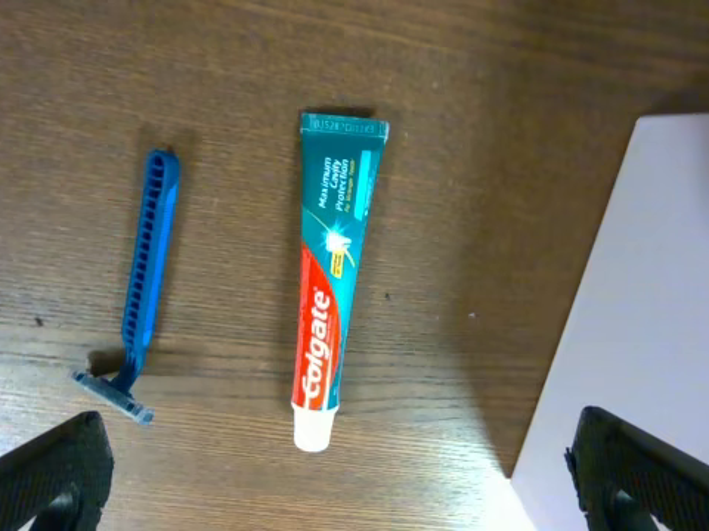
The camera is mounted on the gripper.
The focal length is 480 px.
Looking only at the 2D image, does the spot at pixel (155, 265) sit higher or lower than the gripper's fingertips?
higher
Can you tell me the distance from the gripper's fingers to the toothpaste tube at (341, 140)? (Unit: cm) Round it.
13 centimetres
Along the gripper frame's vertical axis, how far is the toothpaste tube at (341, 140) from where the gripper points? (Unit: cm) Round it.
up by 3 centimetres
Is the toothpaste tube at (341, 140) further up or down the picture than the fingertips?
up
